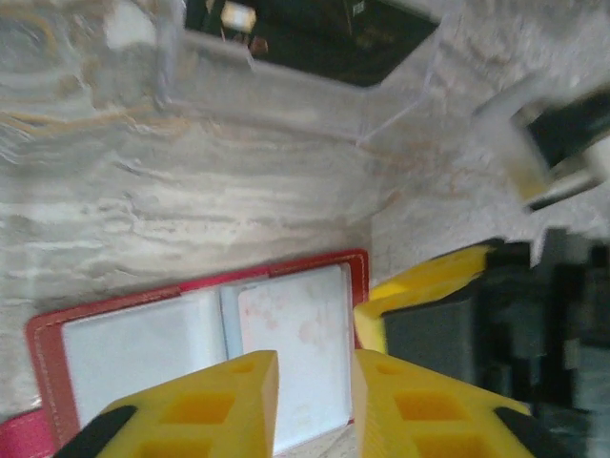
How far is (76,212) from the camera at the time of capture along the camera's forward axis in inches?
5.81

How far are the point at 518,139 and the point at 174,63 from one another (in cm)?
13.4

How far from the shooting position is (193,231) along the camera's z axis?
17.0 centimetres

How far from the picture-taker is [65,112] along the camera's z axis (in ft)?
0.461

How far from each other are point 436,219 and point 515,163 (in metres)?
0.124

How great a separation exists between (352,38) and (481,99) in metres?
0.132

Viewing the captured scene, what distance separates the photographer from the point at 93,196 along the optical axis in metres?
0.149

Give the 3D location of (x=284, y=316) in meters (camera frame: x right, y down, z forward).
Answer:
(-0.013, 0.043, 0.187)

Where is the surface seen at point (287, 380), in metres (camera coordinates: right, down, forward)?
(-0.012, 0.078, 0.193)

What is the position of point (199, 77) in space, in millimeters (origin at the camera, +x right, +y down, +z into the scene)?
(-47, -65, 161)

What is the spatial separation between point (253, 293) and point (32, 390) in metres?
0.097

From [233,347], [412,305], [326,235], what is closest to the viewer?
[412,305]

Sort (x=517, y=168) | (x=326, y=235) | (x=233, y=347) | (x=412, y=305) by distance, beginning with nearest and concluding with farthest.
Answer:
(x=517, y=168) < (x=412, y=305) < (x=233, y=347) < (x=326, y=235)

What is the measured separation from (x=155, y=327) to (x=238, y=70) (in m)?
0.120

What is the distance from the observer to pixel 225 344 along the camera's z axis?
177mm

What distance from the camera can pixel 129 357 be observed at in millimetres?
159

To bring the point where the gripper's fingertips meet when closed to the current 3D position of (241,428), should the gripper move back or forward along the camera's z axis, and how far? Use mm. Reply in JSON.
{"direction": "back", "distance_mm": 35}

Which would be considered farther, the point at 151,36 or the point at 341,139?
the point at 341,139

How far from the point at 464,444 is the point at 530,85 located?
9.9cm

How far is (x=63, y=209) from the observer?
14.5 centimetres

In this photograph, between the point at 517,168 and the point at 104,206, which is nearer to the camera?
the point at 517,168

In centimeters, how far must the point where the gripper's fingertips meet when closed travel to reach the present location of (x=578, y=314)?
7.9

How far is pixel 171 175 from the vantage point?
0.161 meters

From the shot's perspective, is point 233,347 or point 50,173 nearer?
point 50,173

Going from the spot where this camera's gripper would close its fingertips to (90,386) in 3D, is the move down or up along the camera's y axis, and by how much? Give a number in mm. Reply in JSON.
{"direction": "down", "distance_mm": 32}

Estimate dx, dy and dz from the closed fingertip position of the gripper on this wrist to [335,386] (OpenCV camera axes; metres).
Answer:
(0.013, 0.052, 0.114)

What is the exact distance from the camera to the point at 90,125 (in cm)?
14.5
